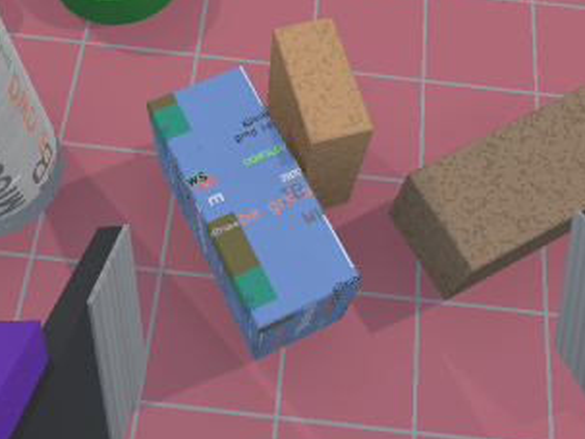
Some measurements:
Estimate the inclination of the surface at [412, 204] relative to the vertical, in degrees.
approx. 0°
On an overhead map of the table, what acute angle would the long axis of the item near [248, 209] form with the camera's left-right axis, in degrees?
approx. 63°
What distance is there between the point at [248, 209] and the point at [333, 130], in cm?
approx. 4.3 cm
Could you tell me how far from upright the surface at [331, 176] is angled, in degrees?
approx. 0°
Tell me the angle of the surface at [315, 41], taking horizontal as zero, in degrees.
approx. 0°
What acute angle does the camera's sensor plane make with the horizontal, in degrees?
approx. 23°
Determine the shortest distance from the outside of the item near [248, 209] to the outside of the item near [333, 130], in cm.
approx. 0.5 cm
